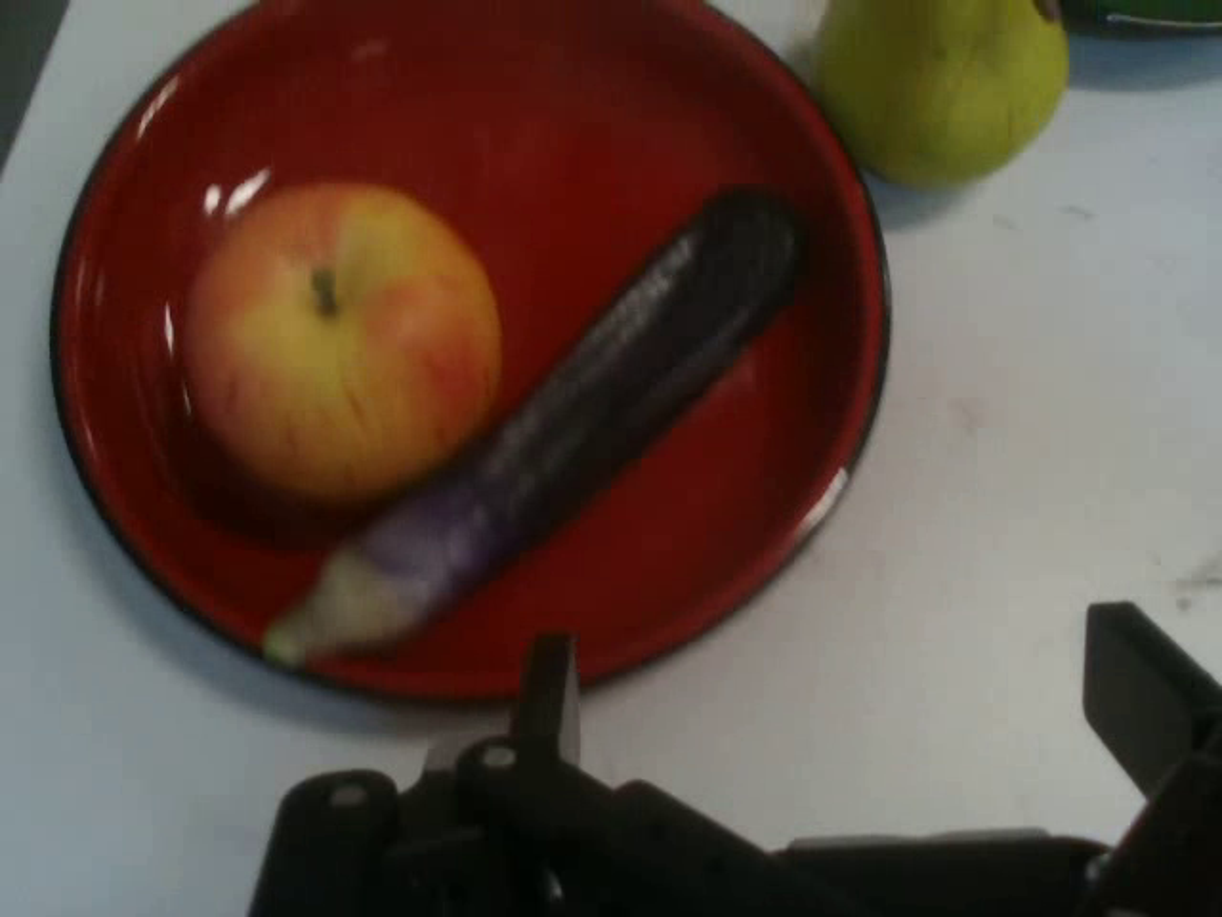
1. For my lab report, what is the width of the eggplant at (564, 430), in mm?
Approximately 32 mm.
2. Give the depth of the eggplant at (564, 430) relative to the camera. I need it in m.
Approximately 0.324 m.
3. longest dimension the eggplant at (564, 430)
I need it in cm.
Approximately 19.0 cm.
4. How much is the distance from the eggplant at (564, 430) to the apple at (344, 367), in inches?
Approximately 2.6 in.
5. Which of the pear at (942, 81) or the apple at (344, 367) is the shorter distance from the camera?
The apple.
